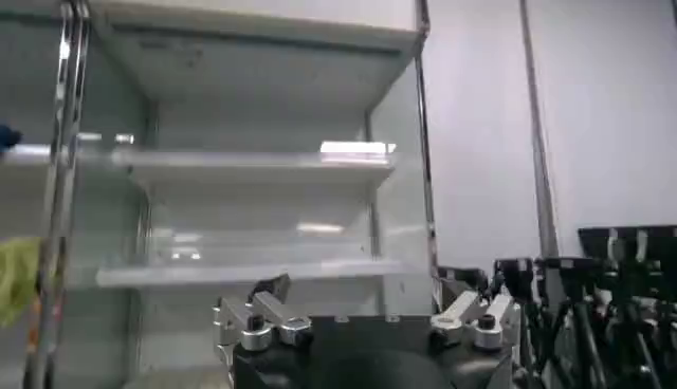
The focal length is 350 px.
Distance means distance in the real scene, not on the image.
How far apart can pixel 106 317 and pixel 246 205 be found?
0.595m

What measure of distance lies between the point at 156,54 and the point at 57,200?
1.837 feet

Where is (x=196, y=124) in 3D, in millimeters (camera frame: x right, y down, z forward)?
(-597, -312, 1447)

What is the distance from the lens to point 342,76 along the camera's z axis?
128.8 centimetres

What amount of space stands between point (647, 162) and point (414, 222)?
6.736ft

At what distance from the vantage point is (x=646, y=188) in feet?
7.060

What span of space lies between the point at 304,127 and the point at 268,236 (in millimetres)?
508

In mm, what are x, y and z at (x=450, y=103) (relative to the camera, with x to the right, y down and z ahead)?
(609, -530, 1923)

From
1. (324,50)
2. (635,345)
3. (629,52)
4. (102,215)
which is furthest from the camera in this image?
(629,52)

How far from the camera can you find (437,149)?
185.4 cm

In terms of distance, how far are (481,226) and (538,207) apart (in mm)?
398

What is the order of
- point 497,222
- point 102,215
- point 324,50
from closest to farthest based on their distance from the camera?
1. point 102,215
2. point 324,50
3. point 497,222

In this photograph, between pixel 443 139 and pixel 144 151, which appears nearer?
pixel 144 151

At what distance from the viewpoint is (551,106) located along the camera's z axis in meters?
2.090

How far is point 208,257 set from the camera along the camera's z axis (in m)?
1.340

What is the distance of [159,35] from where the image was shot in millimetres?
1029

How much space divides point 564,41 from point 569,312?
1.707 meters

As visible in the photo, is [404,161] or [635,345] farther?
[635,345]

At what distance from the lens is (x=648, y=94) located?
229.2 centimetres

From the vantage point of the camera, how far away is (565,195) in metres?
2.011

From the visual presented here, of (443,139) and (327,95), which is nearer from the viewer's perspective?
(327,95)

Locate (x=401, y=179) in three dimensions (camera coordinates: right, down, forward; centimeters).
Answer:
(21.3, -6.9, 120.8)

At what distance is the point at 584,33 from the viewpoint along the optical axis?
7.372 feet
